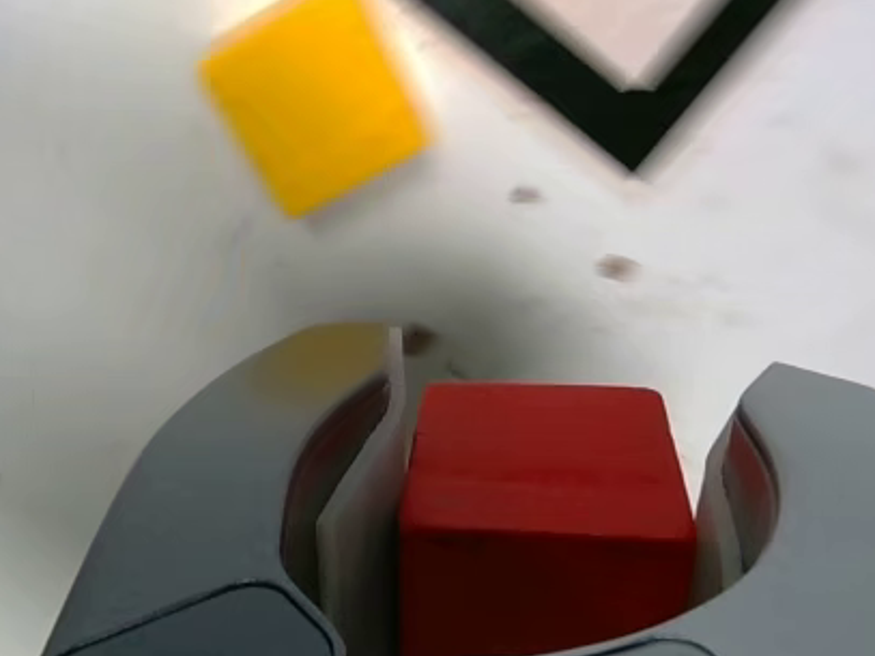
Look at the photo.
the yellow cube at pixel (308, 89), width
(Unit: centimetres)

3.6 centimetres

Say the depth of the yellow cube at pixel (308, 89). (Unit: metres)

0.179 metres

